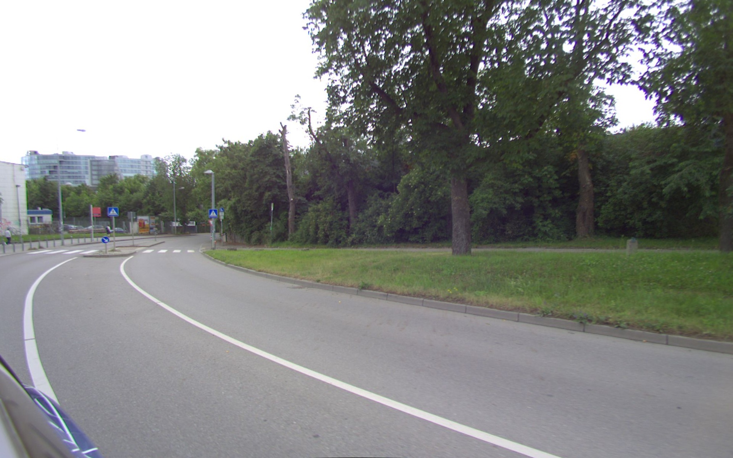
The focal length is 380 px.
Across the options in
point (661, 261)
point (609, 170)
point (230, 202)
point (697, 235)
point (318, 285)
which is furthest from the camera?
point (230, 202)

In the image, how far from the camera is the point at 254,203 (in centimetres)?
3188

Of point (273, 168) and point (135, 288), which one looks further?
point (273, 168)

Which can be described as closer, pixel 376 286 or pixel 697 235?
pixel 376 286

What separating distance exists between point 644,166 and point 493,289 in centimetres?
1410

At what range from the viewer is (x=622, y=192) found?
18.4 meters

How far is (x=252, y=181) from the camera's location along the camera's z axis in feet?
104

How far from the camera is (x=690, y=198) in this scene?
1694 centimetres

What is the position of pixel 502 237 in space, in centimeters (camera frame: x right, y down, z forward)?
(791, 54, 2126)

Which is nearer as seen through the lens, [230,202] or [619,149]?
[619,149]

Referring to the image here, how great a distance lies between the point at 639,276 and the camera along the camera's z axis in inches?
280

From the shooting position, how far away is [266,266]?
1477cm

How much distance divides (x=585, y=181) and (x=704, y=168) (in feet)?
14.9

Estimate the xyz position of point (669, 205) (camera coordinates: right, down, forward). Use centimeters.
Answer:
(1394, -97, 1722)

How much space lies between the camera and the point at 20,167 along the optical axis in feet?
156

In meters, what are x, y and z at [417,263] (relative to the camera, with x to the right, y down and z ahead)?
(1.60, 0.98, 10.89)

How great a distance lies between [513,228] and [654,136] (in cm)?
753

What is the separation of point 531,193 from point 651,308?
15.9 m

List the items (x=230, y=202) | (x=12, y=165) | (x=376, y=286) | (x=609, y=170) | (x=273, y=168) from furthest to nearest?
(x=12, y=165), (x=230, y=202), (x=273, y=168), (x=609, y=170), (x=376, y=286)

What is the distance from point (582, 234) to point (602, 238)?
852mm

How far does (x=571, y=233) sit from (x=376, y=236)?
11112mm

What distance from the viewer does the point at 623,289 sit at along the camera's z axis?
6.85m

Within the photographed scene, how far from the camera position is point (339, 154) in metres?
24.5
